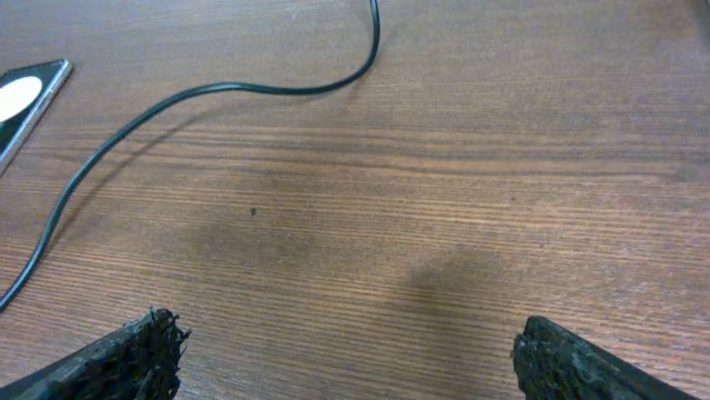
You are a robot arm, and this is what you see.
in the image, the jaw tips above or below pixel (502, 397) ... above
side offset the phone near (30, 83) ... 285 mm to the left
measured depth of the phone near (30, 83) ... 315 mm
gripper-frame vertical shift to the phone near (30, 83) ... 33 mm up
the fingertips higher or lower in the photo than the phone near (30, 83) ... lower
